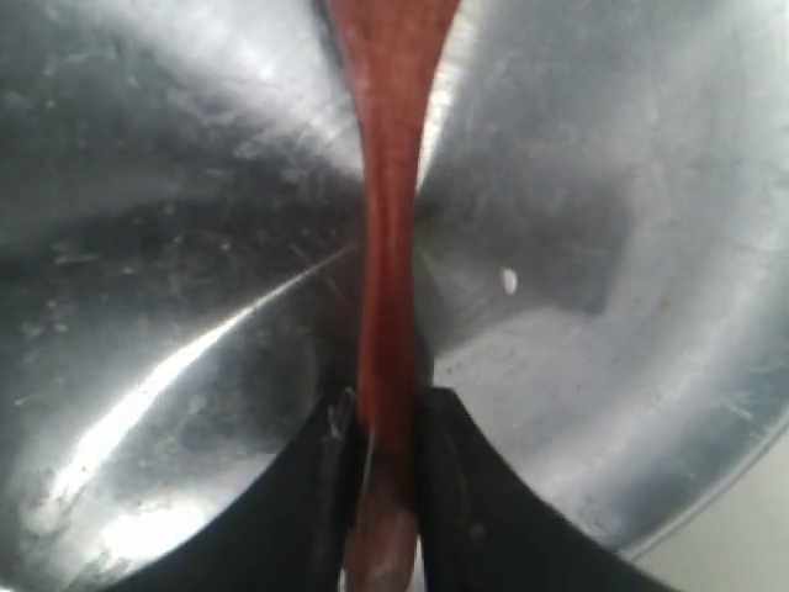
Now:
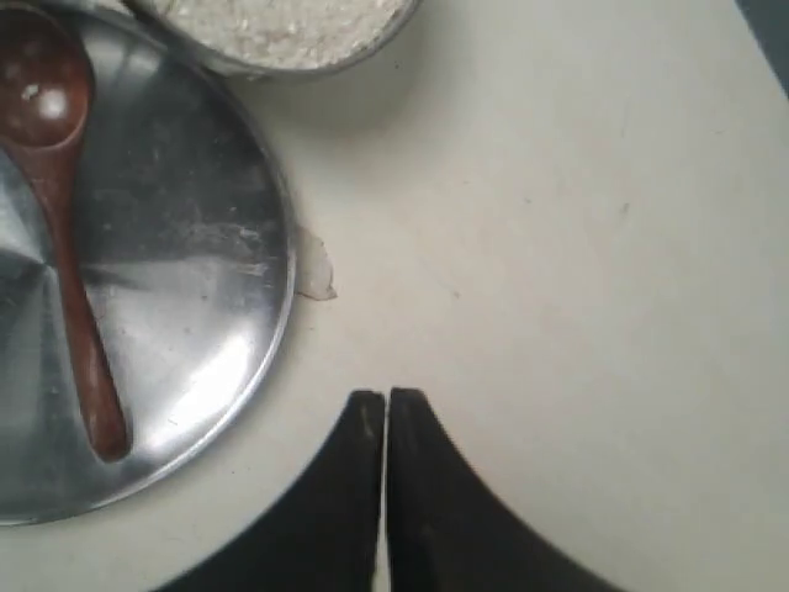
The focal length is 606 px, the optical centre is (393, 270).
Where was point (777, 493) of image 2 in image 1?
out of view
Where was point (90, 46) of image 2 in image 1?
out of view
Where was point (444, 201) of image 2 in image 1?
out of view
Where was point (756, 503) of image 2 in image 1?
out of view
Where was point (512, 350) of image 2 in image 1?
out of view
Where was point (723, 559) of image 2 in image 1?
out of view
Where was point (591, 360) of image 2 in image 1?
out of view
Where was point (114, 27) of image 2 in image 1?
out of view
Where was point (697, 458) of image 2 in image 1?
out of view
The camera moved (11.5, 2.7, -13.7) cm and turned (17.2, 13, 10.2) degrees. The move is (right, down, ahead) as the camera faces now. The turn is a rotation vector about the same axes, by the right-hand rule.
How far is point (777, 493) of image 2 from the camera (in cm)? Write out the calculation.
Match in image 1: out of view, so can't triangulate
Depth by eye ≈ 51.3 cm
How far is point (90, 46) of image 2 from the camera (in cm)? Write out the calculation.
Match in image 1: out of view, so can't triangulate
Depth by eye ≈ 23.4 cm
